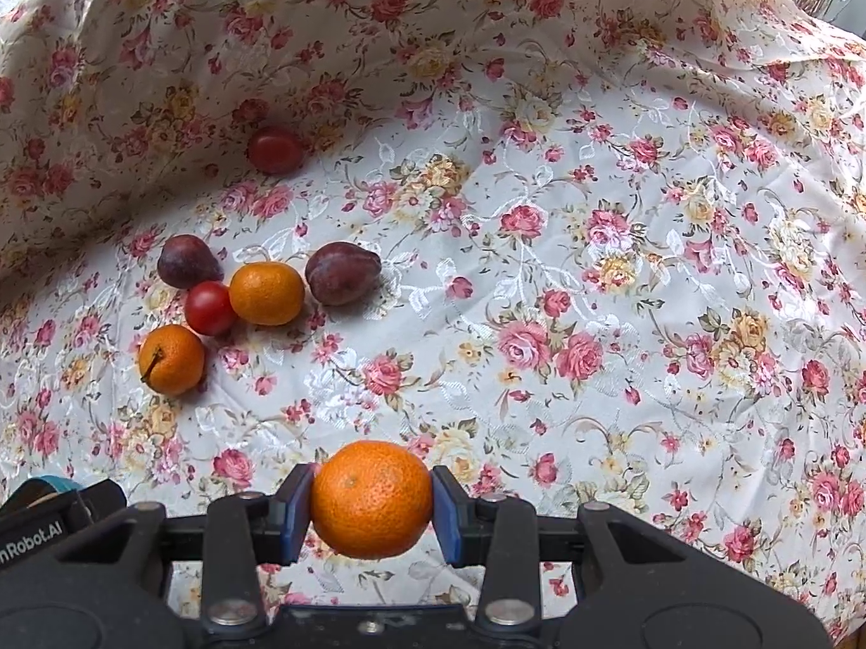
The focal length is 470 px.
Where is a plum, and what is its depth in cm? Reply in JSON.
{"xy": [341, 273], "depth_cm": 25.7}
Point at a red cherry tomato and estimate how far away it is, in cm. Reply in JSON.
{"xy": [208, 304], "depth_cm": 27.1}
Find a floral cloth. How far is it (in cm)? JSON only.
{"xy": [598, 167], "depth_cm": 27.2}
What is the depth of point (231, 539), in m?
0.076
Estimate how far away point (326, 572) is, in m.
0.245
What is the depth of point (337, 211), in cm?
29.8
